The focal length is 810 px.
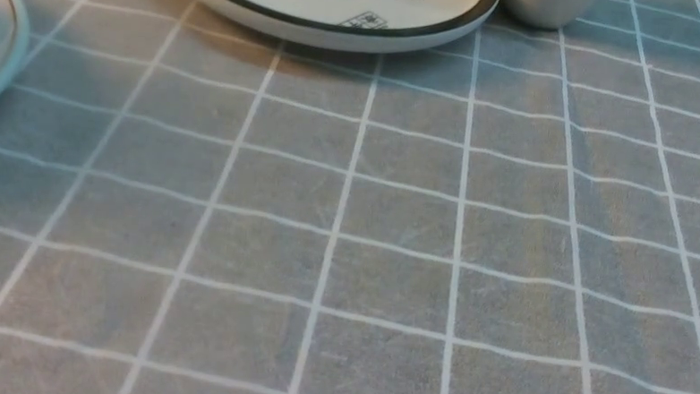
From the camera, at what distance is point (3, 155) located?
31.7 centimetres

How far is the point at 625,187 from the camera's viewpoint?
37.7cm

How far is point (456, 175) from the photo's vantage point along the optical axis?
1.179ft

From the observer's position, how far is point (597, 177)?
378 mm

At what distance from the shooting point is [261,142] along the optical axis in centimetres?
35.2

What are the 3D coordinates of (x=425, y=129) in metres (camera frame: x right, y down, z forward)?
(0.035, -0.032, 0.382)

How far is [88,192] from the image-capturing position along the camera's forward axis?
31.0 cm

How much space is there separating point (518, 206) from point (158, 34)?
189 mm

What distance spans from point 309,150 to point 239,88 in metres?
0.051

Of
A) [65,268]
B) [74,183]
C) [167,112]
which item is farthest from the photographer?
[167,112]

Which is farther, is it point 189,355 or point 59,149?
point 59,149

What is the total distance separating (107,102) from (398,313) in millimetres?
157

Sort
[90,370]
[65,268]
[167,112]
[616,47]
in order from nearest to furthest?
[90,370], [65,268], [167,112], [616,47]

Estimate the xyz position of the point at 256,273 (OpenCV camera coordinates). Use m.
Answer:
(-0.034, 0.028, 0.294)

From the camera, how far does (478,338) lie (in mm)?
289

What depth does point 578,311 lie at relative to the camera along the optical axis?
1.012 feet

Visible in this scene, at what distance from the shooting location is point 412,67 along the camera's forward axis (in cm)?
42.1

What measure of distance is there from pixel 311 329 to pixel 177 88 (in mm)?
145

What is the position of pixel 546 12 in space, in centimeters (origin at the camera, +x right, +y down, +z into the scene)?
(11.2, -10.4, 46.5)

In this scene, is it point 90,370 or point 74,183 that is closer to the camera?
point 90,370

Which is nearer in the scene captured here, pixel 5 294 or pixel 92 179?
pixel 5 294

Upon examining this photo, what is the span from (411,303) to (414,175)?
2.96 inches

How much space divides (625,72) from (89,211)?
1.001 ft
